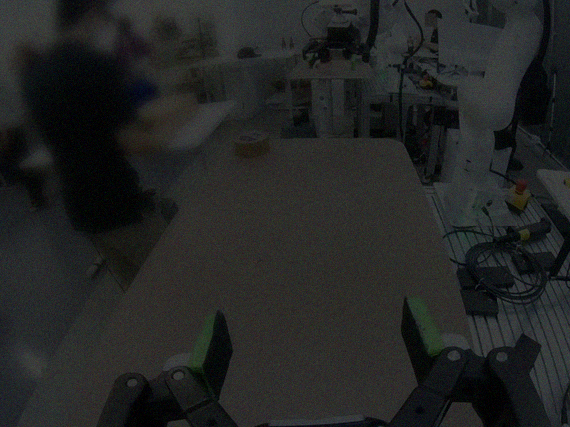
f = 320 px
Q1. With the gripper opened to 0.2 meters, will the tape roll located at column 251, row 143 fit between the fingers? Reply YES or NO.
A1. YES

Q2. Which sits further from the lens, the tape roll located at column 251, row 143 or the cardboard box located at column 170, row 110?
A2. The cardboard box is deeper.

